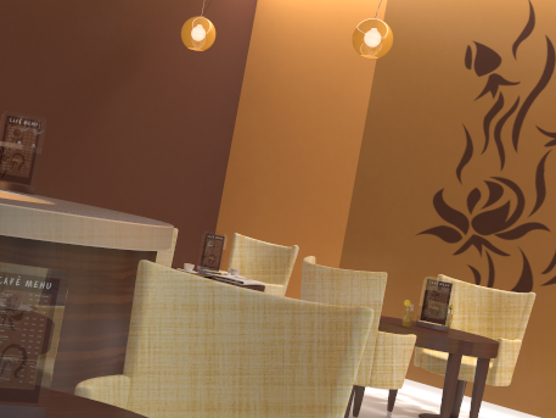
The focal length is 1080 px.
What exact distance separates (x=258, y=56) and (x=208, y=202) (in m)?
1.50

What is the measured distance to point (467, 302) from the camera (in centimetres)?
817

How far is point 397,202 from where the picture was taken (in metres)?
9.28

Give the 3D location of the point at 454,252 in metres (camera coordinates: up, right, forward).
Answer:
(-0.35, 1.42, 8.89)

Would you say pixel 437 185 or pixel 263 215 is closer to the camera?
pixel 437 185

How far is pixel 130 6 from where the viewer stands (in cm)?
924

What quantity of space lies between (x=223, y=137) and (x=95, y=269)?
6.68 meters

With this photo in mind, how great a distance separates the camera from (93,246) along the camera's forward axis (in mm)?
3789

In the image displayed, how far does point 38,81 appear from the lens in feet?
27.7

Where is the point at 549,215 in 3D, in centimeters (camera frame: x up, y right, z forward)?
(-4, 205, 843)

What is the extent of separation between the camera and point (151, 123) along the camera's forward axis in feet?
31.7

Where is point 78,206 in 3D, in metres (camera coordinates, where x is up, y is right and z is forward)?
(0.01, -0.91, 4.87)

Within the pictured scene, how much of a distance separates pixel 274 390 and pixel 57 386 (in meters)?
0.94

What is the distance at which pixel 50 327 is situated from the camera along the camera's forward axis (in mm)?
2337

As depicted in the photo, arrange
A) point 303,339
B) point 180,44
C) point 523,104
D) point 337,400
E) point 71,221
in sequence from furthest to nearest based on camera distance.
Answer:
point 180,44, point 523,104, point 71,221, point 303,339, point 337,400

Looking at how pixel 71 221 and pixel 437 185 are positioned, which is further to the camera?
pixel 437 185

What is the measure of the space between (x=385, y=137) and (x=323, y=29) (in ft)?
4.20

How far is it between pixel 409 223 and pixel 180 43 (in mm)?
2647

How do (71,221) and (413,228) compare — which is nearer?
(71,221)

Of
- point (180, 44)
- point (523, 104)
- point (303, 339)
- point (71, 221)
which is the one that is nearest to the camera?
point (303, 339)

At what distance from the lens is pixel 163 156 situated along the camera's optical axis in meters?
9.84

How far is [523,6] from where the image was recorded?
8769 mm

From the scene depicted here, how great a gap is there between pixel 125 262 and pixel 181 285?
0.82 meters
